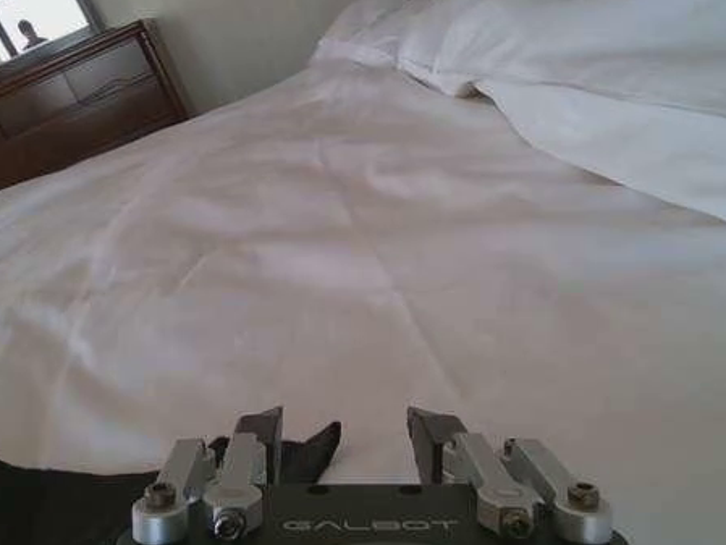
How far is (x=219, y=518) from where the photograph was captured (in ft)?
0.382

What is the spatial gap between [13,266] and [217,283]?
39.8 centimetres

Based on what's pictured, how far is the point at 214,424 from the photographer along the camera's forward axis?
1.123ft

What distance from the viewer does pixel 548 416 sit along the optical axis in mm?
248

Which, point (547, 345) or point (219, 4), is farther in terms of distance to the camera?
point (219, 4)

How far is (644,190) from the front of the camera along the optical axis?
35.3 centimetres

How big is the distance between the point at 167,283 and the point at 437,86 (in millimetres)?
383

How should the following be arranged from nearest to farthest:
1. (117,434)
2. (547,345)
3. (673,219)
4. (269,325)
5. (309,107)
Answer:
(547,345)
(673,219)
(117,434)
(269,325)
(309,107)

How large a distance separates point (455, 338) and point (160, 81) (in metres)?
2.717

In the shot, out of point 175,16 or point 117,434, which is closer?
point 117,434

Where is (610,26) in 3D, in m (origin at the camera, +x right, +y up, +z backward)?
(0.156, 0.155, -0.414)

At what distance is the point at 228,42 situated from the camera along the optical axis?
10.401 feet

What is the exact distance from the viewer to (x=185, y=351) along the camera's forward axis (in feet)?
1.376

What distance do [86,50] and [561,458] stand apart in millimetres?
2882

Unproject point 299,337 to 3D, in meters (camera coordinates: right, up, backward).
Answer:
(-0.039, -0.040, -0.386)

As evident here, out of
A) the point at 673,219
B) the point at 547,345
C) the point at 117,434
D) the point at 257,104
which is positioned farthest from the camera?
the point at 257,104

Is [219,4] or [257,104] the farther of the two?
[219,4]

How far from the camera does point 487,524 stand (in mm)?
121

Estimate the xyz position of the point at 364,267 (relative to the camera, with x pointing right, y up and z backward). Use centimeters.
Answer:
(0.0, 0.3, -43.0)

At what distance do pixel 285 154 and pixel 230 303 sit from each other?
296 mm

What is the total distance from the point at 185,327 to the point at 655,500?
33.1 cm

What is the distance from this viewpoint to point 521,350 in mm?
295

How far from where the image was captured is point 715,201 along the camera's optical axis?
30.3 cm
